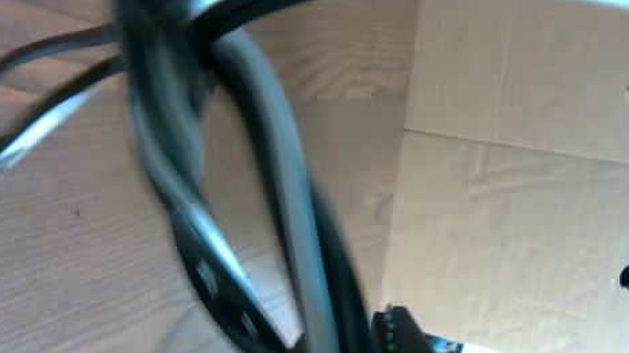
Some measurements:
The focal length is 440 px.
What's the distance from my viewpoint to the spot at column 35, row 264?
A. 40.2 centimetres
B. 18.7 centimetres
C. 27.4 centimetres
C.
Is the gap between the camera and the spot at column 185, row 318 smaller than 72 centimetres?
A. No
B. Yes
B.
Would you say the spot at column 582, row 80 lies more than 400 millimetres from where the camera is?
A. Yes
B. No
A.
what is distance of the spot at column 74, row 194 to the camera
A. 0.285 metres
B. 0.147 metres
A.
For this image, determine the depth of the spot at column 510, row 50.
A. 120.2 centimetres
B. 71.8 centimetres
B.
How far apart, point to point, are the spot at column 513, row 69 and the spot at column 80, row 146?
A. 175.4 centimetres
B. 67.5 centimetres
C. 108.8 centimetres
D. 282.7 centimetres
B.
